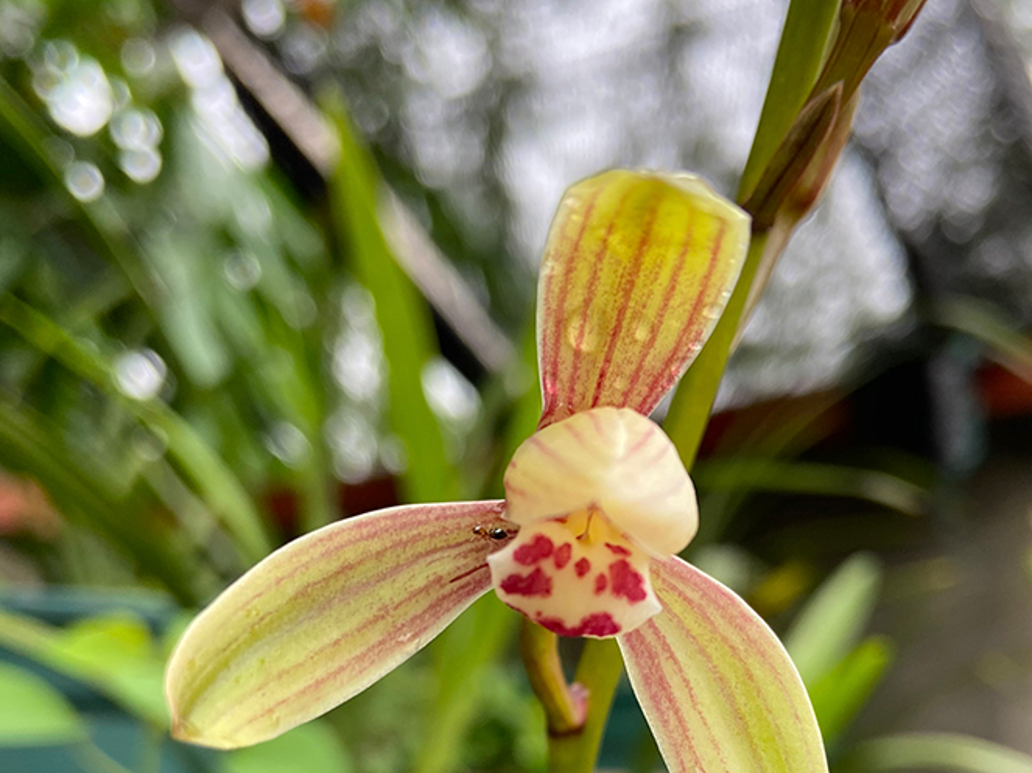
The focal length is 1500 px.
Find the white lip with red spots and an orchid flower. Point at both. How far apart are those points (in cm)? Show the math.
White lip with red spots: at (576, 577), depth ≈ 10.4 cm
Orchid flower: at (572, 568), depth ≈ 10.4 cm
Difference in the image plane ≈ 0.1 cm
Depth difference = 10.4 − 10.4 = 0.0 cm
Total distance = √(difference in the image plane² + depth difference²) = √(0.1² + 0.0²) = 0.1 cm
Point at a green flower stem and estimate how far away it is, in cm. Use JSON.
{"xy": [682, 431], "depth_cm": 11.2}
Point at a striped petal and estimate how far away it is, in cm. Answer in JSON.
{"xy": [743, 761], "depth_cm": 10.9}
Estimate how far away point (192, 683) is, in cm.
10.5
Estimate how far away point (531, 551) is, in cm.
10.6
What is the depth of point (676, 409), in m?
0.113
